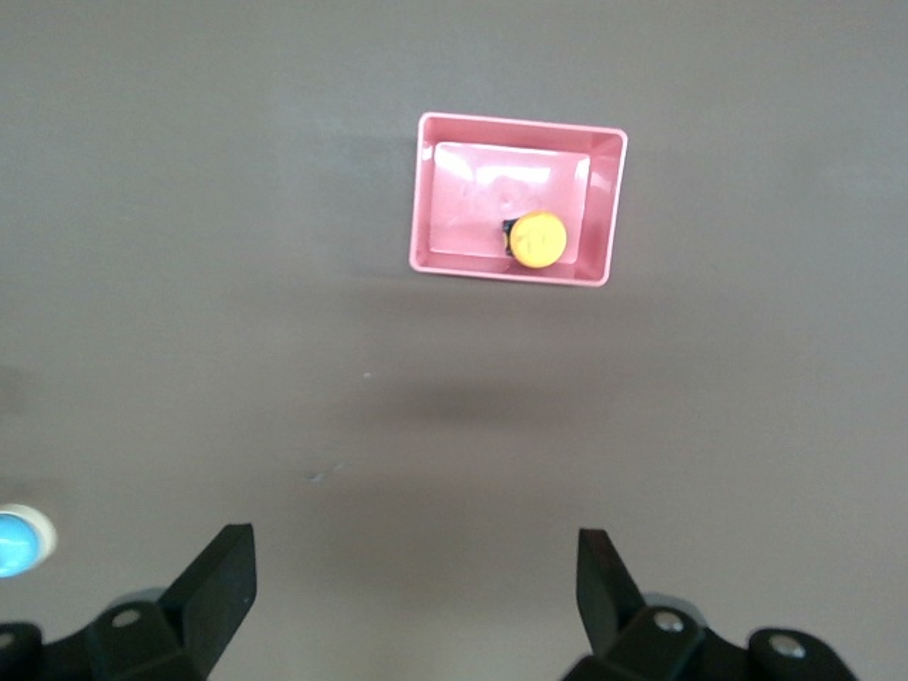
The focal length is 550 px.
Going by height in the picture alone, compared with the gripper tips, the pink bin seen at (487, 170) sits higher.
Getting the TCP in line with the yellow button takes 0.07 m right and 0.10 m up.
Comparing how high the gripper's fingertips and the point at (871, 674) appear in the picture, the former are higher.
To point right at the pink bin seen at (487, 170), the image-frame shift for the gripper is up.
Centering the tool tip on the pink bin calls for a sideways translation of 0.04 m right.
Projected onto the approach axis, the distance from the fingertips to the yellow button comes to 0.23 m.
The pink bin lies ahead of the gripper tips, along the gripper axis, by 0.30 m.
